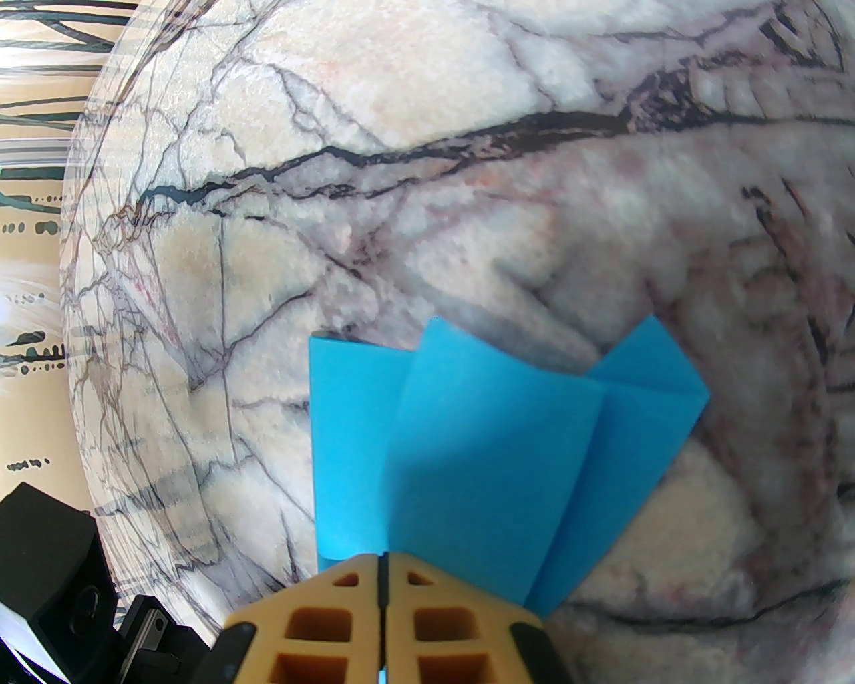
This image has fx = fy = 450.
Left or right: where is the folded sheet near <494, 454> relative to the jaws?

right

